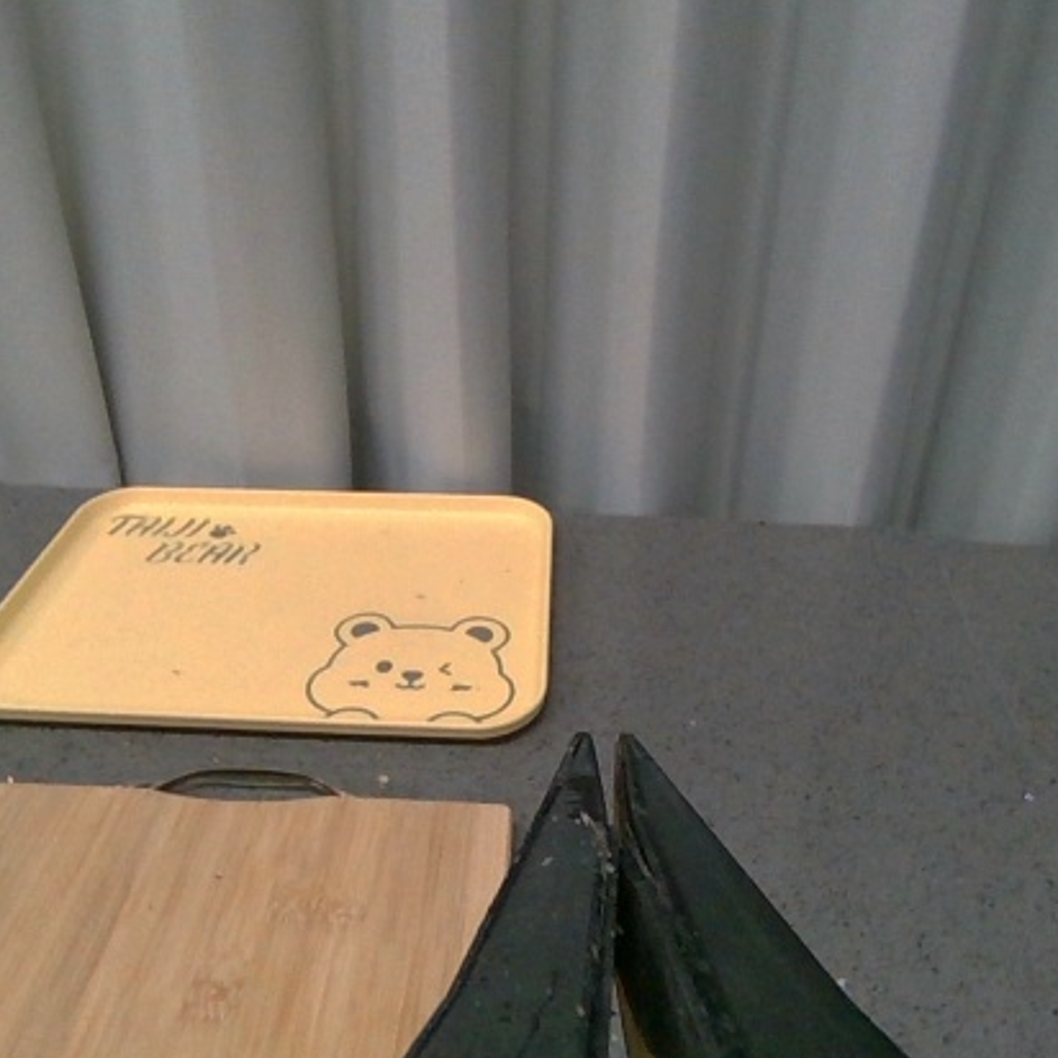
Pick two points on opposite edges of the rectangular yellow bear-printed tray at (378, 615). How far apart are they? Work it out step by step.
Actual span: about 31.4 cm
Edge pixels: (0, 603), (547, 619)
Span in the image = sqrt((547 - 0)^2 + (619 - 603)^2) = 547 px
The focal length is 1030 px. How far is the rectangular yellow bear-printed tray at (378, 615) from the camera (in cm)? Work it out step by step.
Distance from the camera = focal length * actual span / span in the image = 1030 * 31.4 / 547 = 59.1 cm
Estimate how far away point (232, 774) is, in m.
0.479
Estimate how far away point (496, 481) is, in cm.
71.1
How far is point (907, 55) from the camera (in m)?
0.545
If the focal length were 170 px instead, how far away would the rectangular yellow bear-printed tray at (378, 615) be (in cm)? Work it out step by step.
Distance from the camera = focal length * actual span / span in the image = 170 * 31.4 / 547 = 9.8 cm
